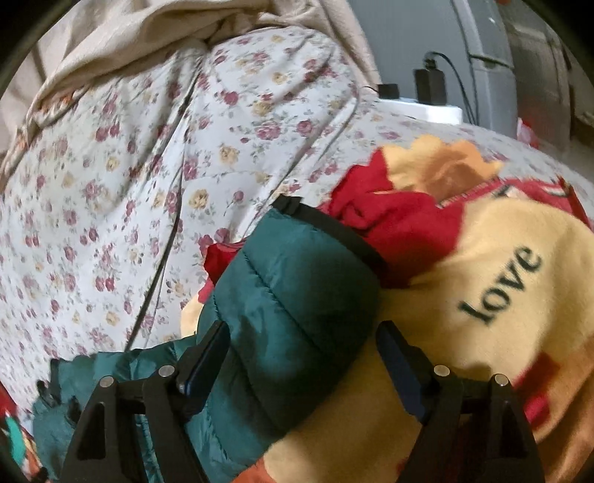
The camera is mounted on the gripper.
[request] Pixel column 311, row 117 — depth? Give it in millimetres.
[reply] That's 284 mm.
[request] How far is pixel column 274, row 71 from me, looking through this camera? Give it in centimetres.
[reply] Approximately 24.5 cm.
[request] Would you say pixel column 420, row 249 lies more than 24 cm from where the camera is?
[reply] Nope.
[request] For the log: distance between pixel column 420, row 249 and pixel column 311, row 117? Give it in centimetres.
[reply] The distance is about 26.9 cm.
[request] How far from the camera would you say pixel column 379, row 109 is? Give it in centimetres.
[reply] Looks like 31.3 cm.
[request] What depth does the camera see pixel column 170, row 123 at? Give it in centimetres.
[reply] Its depth is about 24.6 cm.
